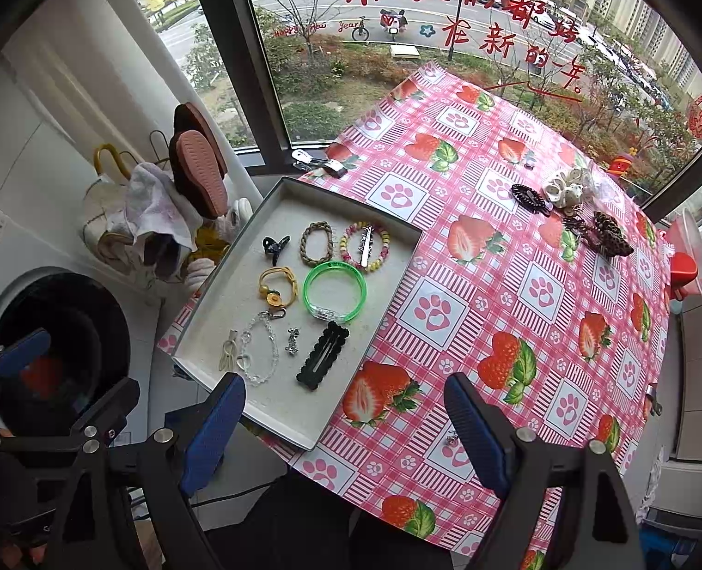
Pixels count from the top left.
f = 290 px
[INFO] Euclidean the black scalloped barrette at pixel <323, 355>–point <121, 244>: 567 millimetres
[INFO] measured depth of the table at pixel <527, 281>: 354 millimetres
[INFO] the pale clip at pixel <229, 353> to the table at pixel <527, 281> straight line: 419 millimetres
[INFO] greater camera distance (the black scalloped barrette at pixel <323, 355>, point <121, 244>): Point <121, 244>
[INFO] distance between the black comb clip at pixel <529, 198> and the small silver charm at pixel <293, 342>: 431 millimetres
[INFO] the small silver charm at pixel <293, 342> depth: 332 millimetres
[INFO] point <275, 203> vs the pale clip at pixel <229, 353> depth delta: 63 millimetres
